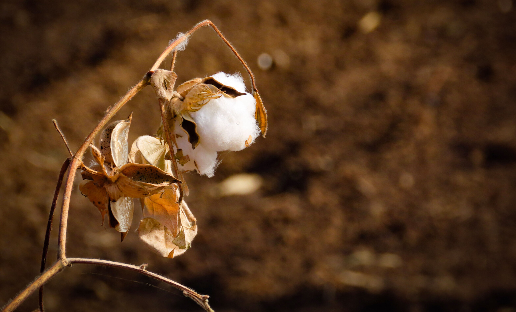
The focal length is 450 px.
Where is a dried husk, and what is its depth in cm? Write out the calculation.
Pixel: (167, 224)
Opposite edges: (160, 194), (174, 256)
Size in pixels = √((174 - 160)² + (256 - 194)²) = 64 px
True size ≈ 3.9 cm
Distance = focal length · true size / size in pixels = 450 · 3.9 / 64 = 27.4 cm
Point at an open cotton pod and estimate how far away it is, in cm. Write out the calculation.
Pixel: (120, 178)
Opposite edges: (114, 121), (122, 239)
Size in pixels = √((122 - 114)² + (239 - 121)²) = 118 px
True size ≈ 6.7 cm
Distance = focal length · true size / size in pixels = 450 · 6.7 / 118 = 25.6 cm
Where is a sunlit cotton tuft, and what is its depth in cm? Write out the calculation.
Pixel: (220, 126)
Opposite edges: (188, 169), (245, 87)
Size in pixels = √((245 - 188)² + (169 - 87)²) = 100 px
True size ≈ 5.7 cm
Distance = focal length · true size / size in pixels = 450 · 5.7 / 100 = 25.6 cm
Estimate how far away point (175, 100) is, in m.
0.253
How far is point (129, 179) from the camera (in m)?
0.249
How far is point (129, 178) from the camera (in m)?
0.250
